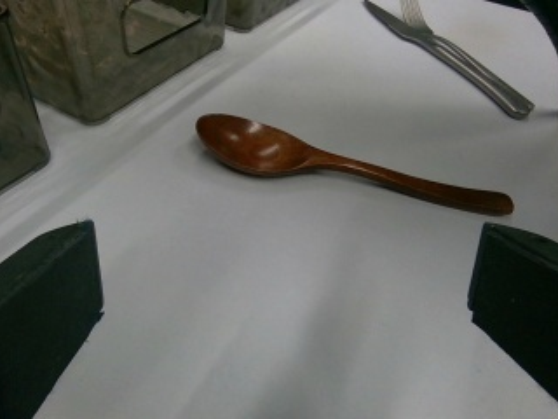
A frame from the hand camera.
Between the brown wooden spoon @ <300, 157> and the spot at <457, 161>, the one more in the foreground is the brown wooden spoon @ <300, 157>.
